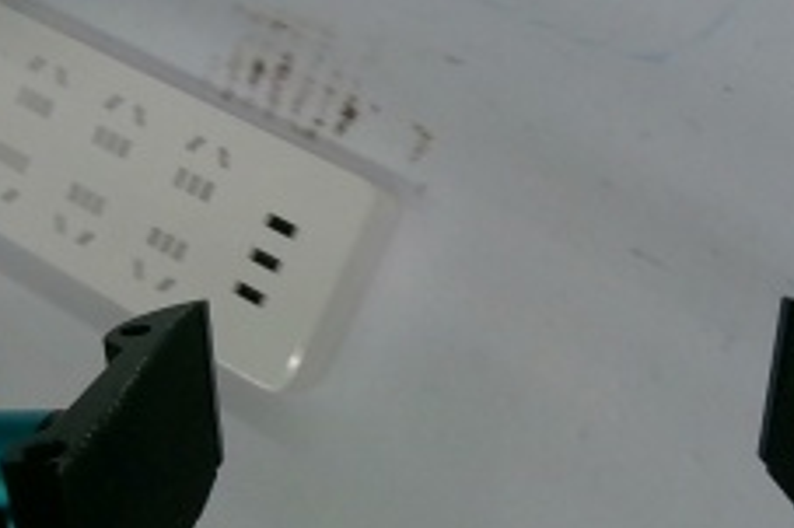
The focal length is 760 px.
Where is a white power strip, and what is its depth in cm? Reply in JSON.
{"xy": [169, 201], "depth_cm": 29.2}
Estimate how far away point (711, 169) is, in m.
0.268
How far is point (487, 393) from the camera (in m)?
0.286
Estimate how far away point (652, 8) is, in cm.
27.5
